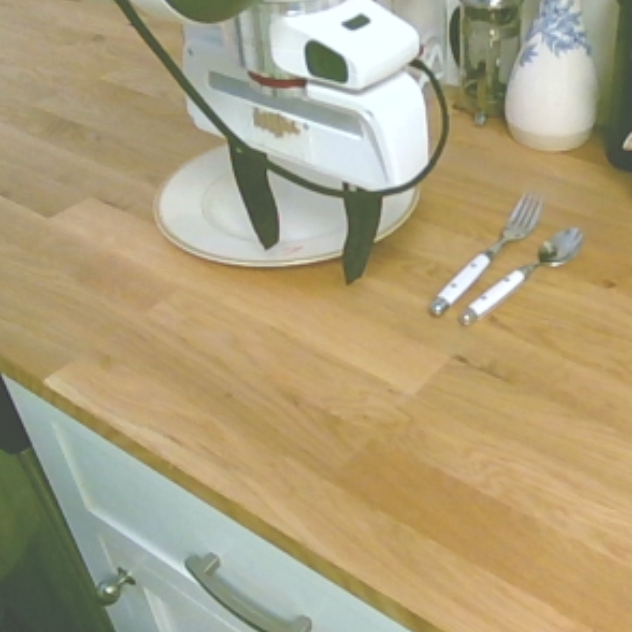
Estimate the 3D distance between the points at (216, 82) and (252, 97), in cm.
3.6
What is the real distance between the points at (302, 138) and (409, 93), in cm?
9.0
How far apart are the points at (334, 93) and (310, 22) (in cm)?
4.4
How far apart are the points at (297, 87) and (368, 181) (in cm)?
7.9
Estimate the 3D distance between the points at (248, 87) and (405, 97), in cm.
12.6
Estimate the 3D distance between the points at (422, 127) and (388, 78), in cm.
4.1
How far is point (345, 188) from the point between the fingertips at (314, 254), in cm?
9.5
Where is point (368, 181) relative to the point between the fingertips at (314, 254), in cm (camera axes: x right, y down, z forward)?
5.0, -4.4, -9.2
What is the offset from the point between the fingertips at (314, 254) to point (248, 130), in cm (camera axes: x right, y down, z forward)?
-3.9, -8.6, -6.6
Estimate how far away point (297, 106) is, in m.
0.577
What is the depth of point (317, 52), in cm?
51.6
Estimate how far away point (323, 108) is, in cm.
56.4
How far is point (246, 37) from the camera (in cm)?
52.8
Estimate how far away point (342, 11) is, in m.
0.529
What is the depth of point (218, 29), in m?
0.596
